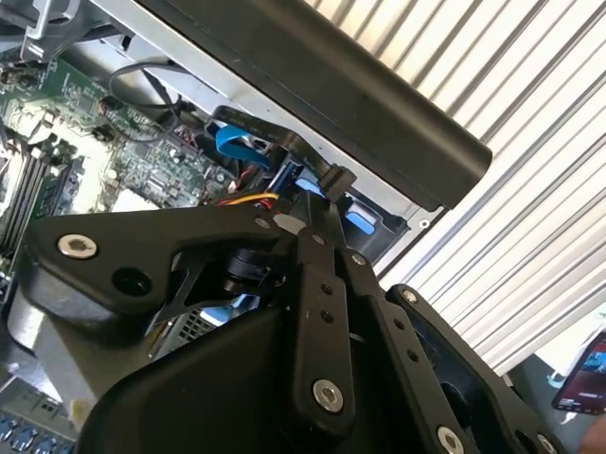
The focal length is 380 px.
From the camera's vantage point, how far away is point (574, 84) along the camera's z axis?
0.983 feet

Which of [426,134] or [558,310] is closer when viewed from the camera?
[426,134]

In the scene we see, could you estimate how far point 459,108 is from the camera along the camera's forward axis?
31.6cm

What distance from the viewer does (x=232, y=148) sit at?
0.210 meters

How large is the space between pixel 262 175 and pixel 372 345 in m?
0.158

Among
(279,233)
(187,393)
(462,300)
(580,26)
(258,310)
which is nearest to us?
(187,393)

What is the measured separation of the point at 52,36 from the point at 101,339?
17.7 centimetres

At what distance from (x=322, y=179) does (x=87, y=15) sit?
6.32 inches

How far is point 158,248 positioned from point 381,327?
5.4cm

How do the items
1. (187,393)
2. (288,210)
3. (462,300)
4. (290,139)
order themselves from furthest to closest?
1. (462,300)
2. (288,210)
3. (290,139)
4. (187,393)

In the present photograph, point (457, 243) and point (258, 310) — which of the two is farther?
point (457, 243)

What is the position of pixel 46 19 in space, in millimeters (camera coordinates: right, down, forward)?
(-113, -92, 164)

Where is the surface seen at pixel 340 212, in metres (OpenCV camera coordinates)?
(0.020, -0.007, 0.193)

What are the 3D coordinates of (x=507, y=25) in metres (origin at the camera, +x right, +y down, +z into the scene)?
(0.158, -0.155, 0.285)

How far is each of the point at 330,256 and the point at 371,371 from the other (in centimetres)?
3.9

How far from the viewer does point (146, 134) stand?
0.327 m

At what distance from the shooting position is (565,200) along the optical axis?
34.2 cm

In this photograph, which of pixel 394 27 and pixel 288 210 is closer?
pixel 288 210

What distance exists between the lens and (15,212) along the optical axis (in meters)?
0.369

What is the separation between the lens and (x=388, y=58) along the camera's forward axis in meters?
0.303

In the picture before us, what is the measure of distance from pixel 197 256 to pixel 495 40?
1.007 ft

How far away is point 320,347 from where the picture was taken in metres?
0.073

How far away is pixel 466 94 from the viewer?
31.0 centimetres
